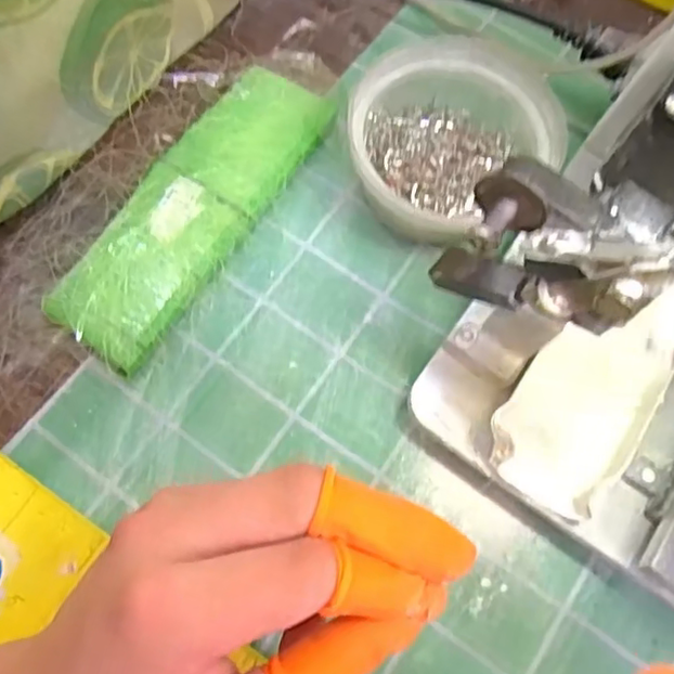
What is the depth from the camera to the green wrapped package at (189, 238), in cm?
34.8
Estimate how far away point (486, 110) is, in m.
0.316
